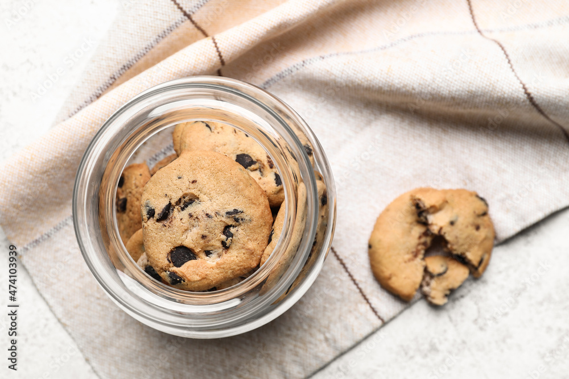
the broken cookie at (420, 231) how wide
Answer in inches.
2.3 in
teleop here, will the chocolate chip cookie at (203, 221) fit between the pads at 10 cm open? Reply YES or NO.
YES
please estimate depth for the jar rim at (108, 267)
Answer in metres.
0.255 m
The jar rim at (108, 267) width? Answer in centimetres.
11.3 cm
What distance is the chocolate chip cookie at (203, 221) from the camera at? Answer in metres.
0.255 m
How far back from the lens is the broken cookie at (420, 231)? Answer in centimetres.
32.6 cm
